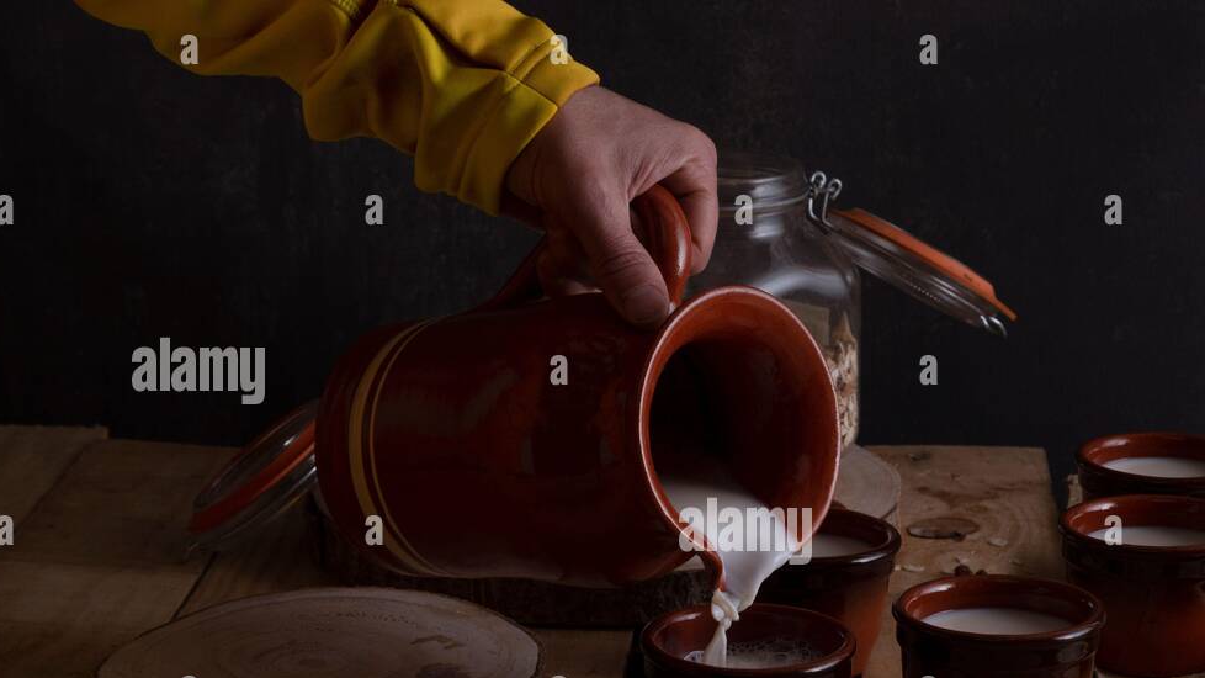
The jar glass lid seen at (907,261) length in meters? -> 0.11
